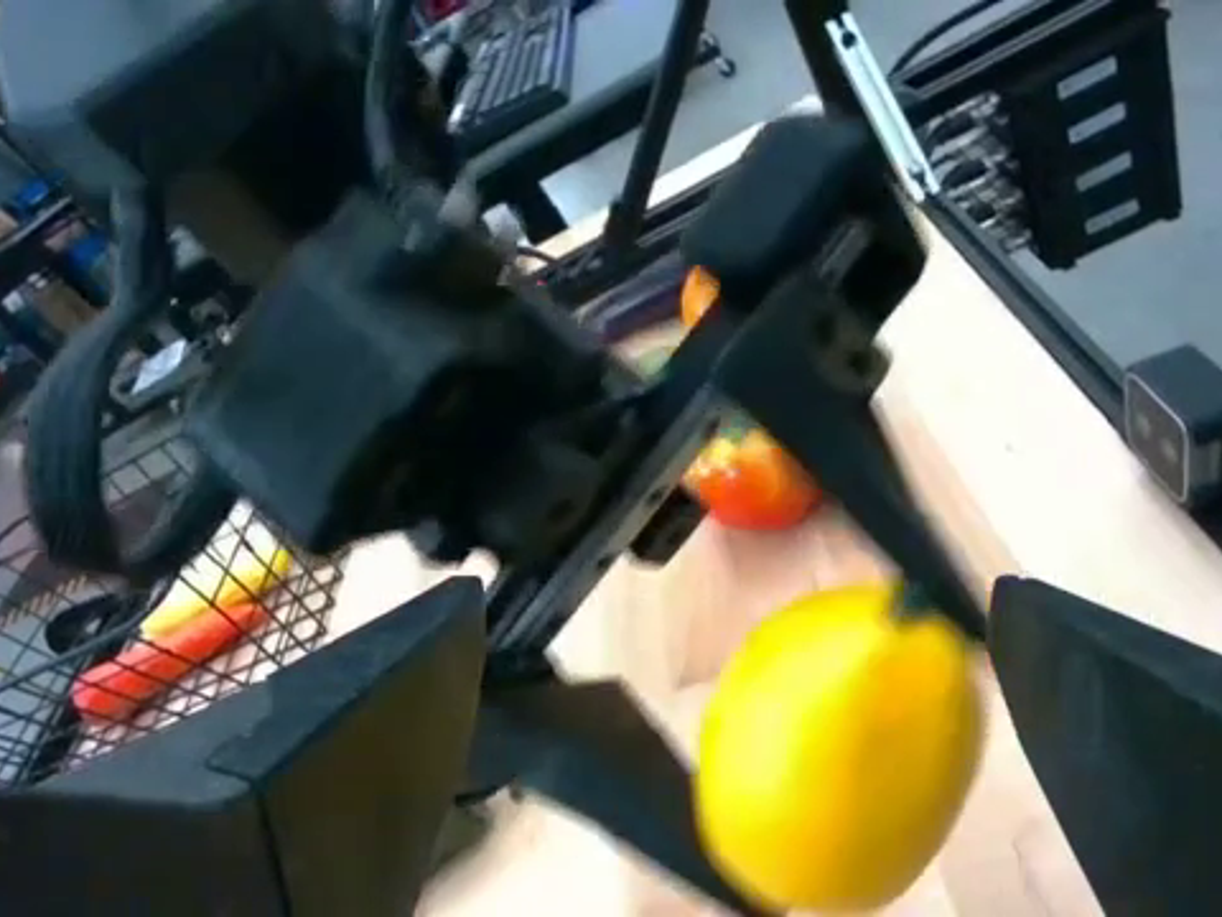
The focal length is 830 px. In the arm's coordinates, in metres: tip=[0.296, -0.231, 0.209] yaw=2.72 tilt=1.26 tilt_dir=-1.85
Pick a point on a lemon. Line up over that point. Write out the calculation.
Lemon: at (843, 714)
Where the gripper would land: (835, 768)
Gap right in the image ≈ 0.004 m
Gap up in the image ≈ 0.006 m
Image right, in the arm's axes = (cos(yaw), sin(yaw)) = (cos(2.72), sin(2.72)) = (-0.912, 0.409)
Image up, in the arm's axes = (-sin(yaw), cos(yaw)) = (-0.409, -0.912)
Move = gap right × image right + gap up × image up = 0.004 × (-0.912, 0.409) + 0.006 × (-0.409, -0.912) = (-0.006, -0.004) m
Target = tip + move = (0.296, -0.231) + (-0.006, -0.004) = (0.290, -0.235) m
Length of the move = √((-0.006)² + (-0.004)²) = 0.007 m
Lined up already (within 0.02 m)? 0.007 < 0.02, so yes
